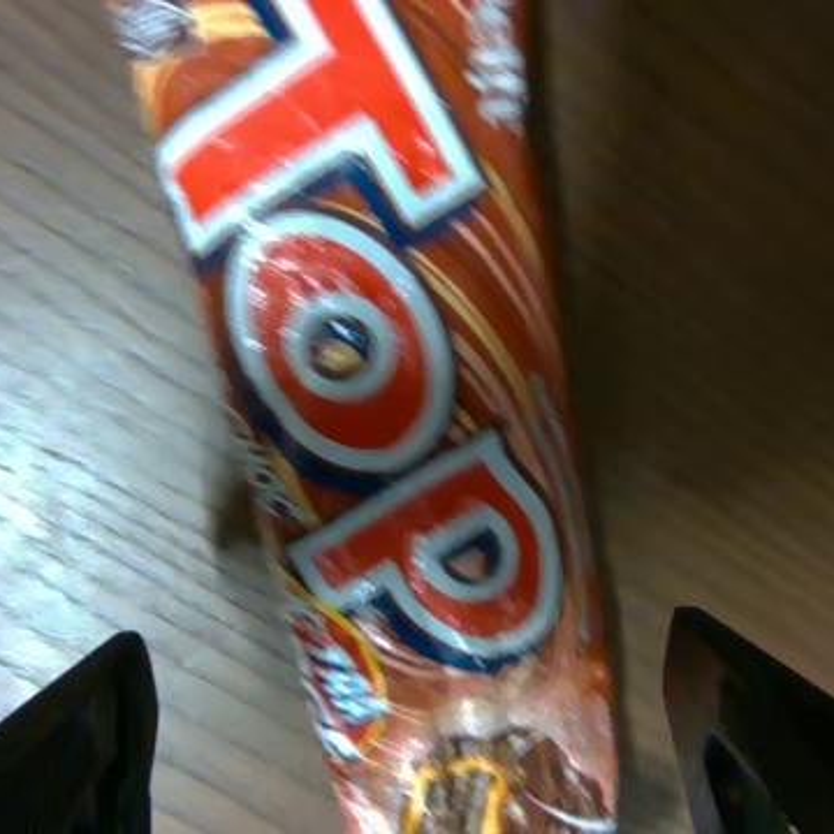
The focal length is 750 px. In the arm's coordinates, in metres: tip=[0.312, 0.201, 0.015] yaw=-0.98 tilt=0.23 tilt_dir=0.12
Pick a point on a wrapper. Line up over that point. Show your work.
Wrapper: pixel (332, 107)
Where the gripper would land: (383, 663)
Gap right in the picture ≈ -0.006 m
Gap up in the picture ≈ 0.068 m
Picture right, in the arm's axes = (cos(yaw), sin(yaw)) = (cos(-0.98), sin(-0.98)) = (0.557, -0.830)
Picture up, in the arm's axes = (-sin(yaw), cos(yaw)) = (0.830, 0.557)
Move = gap right × picture right + gap up × picture up = -0.006 × (0.557, -0.830) + 0.068 × (0.830, 0.557) = (0.053, 0.043) m
New position = tip + move = (0.312, 0.201) + (0.053, 0.043) = (0.365, 0.244) m
Distance to move = √(0.053² + 0.043²) = 0.068 m
Lined up before moving (within 0.02 m)? 0.068 ≥ 0.02, so no
